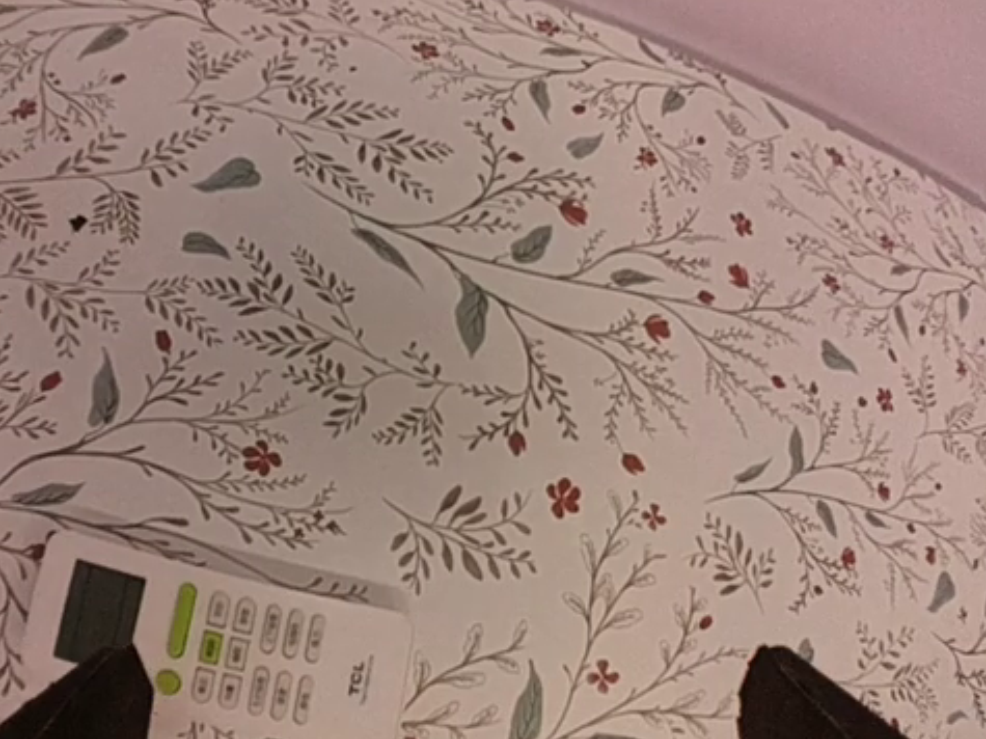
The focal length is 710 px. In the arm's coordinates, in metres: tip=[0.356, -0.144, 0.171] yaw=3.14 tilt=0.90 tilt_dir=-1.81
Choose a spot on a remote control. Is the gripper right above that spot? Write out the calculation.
Remote control: pixel (248, 657)
Spot straight below the gripper: (320, 667)
Offset right in the picture ≈ -0.026 m
Offset up in the picture ≈ 0.003 m
Picture right, in the arm's axes = (cos(yaw), sin(yaw)) = (cos(3.14), sin(3.14)) = (-1.000, 0.002)
Picture up, in the arm's axes = (-sin(yaw), cos(yaw)) = (-0.002, -1.000)
Move = offset right · picture right + offset up · picture up = -0.026 · (-1.000, 0.002) + 0.003 · (-0.002, -1.000) = (0.026, -0.003) m
New position = tip + move = (0.356, -0.144) + (0.026, -0.003) = (0.382, -0.147) m
Length of the move = √(0.026² + (-0.003)²) = 0.026 m
Lined up (within 0.02 m)? 0.026 ≥ 0.02, so no
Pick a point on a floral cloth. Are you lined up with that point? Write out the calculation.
Floral cloth: pixel (225, 237)
Spot straight below the gripper: (320, 667)
Offset right in the picture ≈ -0.052 m
Offset up in the picture ≈ 0.178 m
Picture right, in the arm's axes = (cos(yaw), sin(yaw)) = (cos(3.14), sin(3.14)) = (-1.000, 0.002)
Picture up, in the arm's axes = (-sin(yaw), cos(yaw)) = (-0.002, -1.000)
Move = offset right · picture right + offset up · picture up = -0.052 · (-1.000, 0.002) + 0.178 · (-0.002, -1.000) = (0.052, -0.178) m
New position = tip + move = (0.356, -0.144) + (0.052, -0.178) = (0.408, -0.322) m
Length of the move = √(0.052² + (-0.178)²) = 0.185 m
Lined up (within 0.02 m)? 0.185 ≥ 0.02, so no
